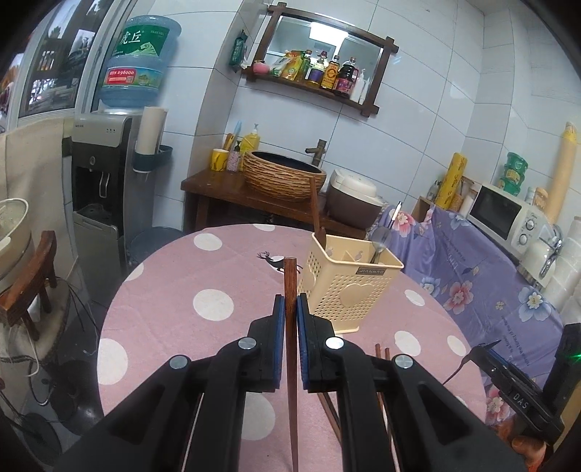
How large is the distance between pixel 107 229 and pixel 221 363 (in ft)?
2.98

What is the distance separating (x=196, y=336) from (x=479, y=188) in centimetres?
140.8

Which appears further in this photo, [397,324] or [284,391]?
[397,324]

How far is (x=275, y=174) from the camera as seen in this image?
830 millimetres

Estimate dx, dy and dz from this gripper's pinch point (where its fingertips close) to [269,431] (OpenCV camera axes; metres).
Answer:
(-0.025, 0.184, 0.058)

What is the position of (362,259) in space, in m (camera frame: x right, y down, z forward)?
(0.124, 0.027, 0.370)

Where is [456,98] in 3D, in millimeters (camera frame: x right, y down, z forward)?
(1109, -973, 934)

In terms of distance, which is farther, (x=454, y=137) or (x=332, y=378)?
(x=454, y=137)

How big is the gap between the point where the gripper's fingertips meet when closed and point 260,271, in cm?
34.1

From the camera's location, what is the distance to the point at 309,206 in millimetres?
955

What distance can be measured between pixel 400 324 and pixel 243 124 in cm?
120.2

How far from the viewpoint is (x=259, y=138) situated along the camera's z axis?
1121 millimetres

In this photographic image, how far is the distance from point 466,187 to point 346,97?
86.5 centimetres

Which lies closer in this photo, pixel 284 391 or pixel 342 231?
pixel 284 391

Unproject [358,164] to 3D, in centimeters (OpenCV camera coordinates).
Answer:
(39.5, -46.8, 121.6)

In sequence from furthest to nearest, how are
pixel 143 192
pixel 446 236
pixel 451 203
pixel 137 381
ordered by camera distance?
pixel 451 203 > pixel 446 236 > pixel 143 192 > pixel 137 381

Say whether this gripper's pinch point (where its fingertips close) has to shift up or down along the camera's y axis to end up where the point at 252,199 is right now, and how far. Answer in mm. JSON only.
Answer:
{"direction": "up", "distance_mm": 205}

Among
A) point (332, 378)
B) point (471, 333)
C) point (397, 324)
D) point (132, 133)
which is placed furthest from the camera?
point (471, 333)

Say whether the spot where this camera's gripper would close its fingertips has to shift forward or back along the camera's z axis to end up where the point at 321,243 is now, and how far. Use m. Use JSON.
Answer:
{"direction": "forward", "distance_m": 0.173}

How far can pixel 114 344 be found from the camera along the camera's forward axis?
0.21m

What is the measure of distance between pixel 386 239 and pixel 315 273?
144mm

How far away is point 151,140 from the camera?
1.920 feet

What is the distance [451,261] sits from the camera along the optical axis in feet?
2.88

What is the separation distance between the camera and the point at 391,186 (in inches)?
50.07

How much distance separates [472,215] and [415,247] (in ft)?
1.46

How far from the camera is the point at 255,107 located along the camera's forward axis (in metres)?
1.06

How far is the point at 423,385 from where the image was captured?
49 mm
